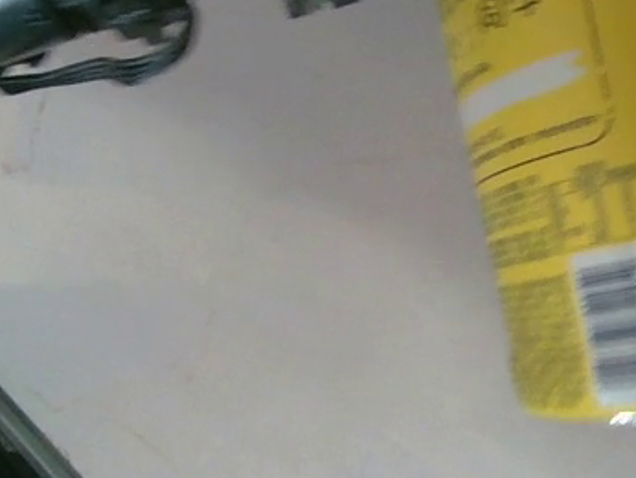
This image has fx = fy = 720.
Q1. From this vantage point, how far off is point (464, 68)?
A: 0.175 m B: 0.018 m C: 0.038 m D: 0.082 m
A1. A

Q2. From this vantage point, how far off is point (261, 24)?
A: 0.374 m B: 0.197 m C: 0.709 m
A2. A

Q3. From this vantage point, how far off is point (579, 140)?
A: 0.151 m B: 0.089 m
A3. A

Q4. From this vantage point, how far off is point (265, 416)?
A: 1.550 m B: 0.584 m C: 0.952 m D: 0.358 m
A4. D

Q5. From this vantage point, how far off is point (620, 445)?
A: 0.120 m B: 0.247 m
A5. B

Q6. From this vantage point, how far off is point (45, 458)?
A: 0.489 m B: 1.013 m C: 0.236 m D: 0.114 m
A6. A

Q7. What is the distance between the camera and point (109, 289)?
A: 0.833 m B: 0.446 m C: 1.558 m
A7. B

